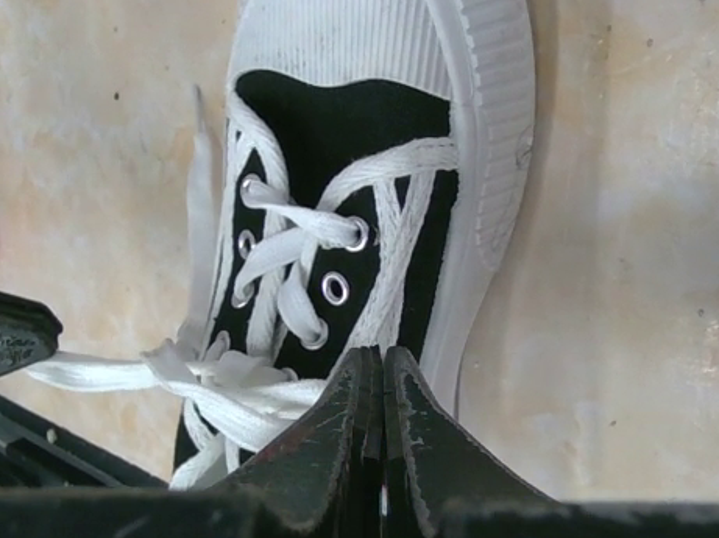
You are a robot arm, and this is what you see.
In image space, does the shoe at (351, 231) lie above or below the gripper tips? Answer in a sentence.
The shoe at (351, 231) appears above the gripper tips in the picture.
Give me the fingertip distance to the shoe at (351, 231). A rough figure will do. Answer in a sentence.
Measured at the fingertips, my distance to the shoe at (351, 231) is 3 cm.
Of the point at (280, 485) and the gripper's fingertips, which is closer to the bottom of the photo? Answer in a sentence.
The point at (280, 485) is nearer the bottom of the photo than the gripper's fingertips.
